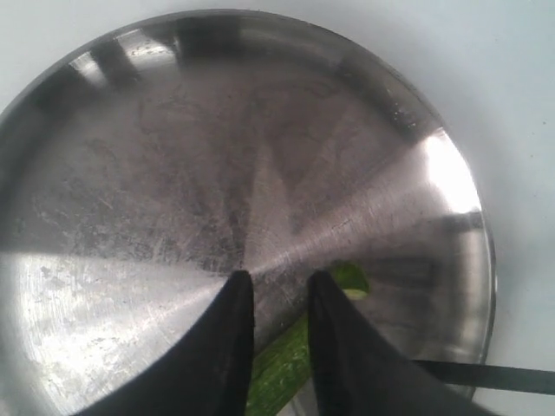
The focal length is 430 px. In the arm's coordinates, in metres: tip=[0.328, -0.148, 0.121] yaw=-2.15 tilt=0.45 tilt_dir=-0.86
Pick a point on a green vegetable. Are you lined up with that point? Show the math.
Green vegetable: at (282, 366)
Spot straight below the gripper: (254, 265)
Gap right in the image ~ 0.010 m
Gap up in the image ~ -0.040 m
Image right, in the arm's axes = (cos(yaw), sin(yaw)) = (cos(-2.15), sin(-2.15)) = (-0.547, -0.837)
Image up, in the arm's axes = (-sin(yaw), cos(yaw)) = (0.837, -0.547)
Move = gap right * image right + gap up * image up = 0.010 * (-0.547, -0.837) + (-0.040) * (0.837, -0.547) = (-0.039, 0.014) m
Target = tip + move = (0.328, -0.148) + (-0.039, 0.014) = (0.289, -0.134) m
Length of the move = sqrt((-0.039)**2 + 0.014**2) = 0.041 m
Lined up (within 0.02 m)? 0.041 >= 0.02, so no
